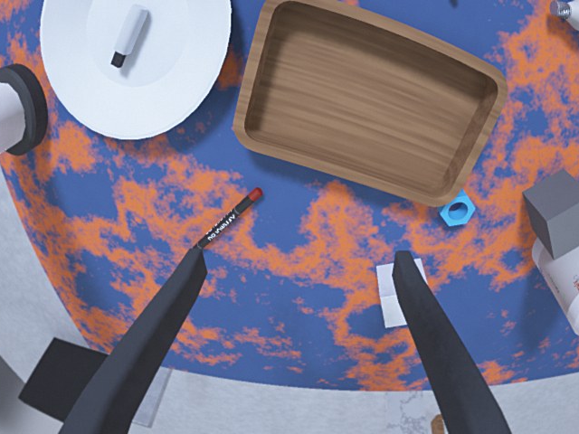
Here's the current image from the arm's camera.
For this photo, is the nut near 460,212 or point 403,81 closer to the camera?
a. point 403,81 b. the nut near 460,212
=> a. point 403,81
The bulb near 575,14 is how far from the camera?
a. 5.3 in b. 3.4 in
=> a. 5.3 in
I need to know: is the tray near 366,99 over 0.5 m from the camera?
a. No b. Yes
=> a. No
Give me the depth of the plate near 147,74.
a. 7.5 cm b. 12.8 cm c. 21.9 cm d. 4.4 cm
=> c. 21.9 cm
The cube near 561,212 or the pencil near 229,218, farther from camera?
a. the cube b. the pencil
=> b. the pencil
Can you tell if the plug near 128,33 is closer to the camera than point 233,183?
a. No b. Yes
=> b. Yes
